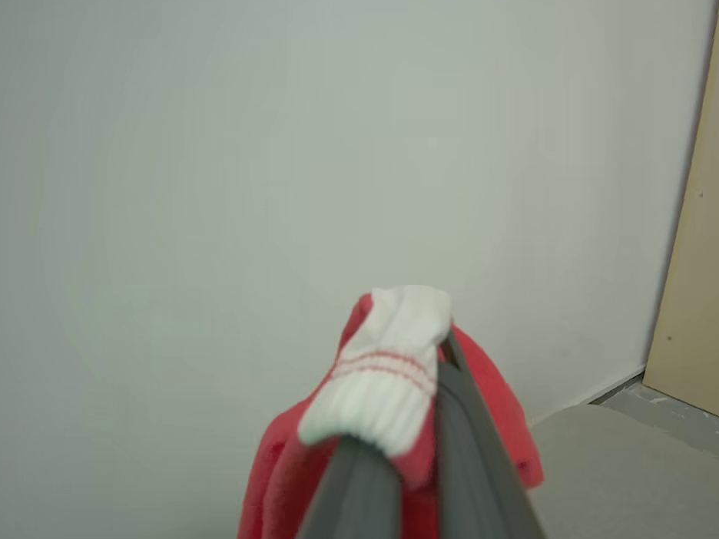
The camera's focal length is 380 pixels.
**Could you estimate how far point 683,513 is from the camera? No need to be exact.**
Point 683,513 is at a depth of 43 centimetres.

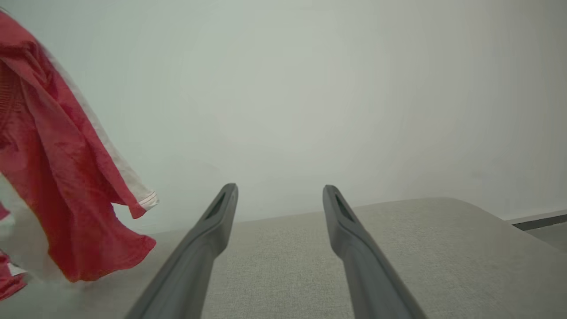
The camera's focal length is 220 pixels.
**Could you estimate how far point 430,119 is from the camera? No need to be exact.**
Point 430,119 is at a depth of 66 centimetres.

